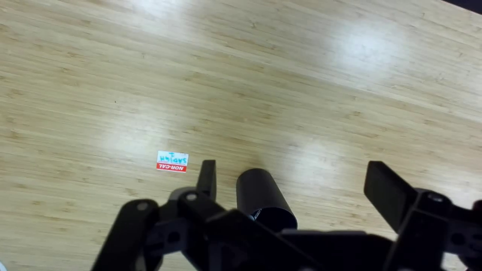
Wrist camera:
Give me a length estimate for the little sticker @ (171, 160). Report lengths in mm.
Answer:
close to 51 mm
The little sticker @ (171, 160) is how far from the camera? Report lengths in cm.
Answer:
Roughly 47.6 cm.
